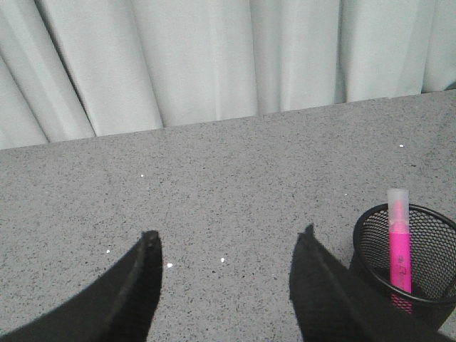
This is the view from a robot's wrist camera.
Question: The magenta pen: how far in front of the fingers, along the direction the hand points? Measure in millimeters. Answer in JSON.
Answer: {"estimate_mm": 155}

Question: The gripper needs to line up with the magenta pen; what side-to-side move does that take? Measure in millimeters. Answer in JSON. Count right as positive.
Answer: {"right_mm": 138}

